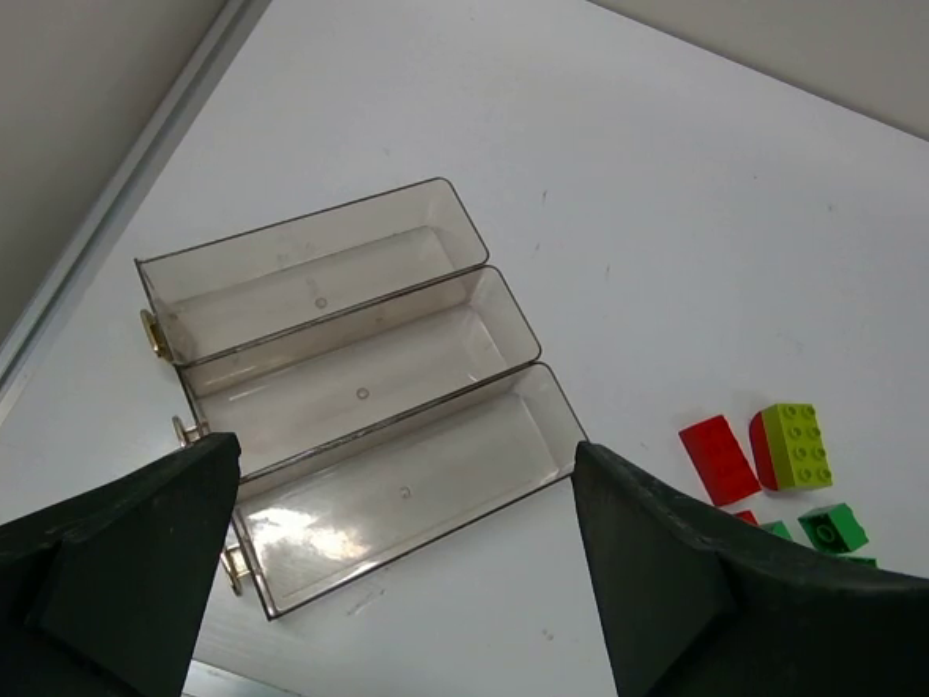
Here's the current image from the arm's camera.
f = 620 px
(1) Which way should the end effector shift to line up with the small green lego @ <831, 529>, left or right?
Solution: right
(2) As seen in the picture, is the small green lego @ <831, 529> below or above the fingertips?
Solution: below
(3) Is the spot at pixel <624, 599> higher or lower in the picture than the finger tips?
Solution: lower
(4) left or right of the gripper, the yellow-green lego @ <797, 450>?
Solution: right
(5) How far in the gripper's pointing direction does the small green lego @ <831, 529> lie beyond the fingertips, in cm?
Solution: about 12.6 cm
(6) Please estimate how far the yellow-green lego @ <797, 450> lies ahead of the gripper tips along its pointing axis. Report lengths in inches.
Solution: about 6.7 in
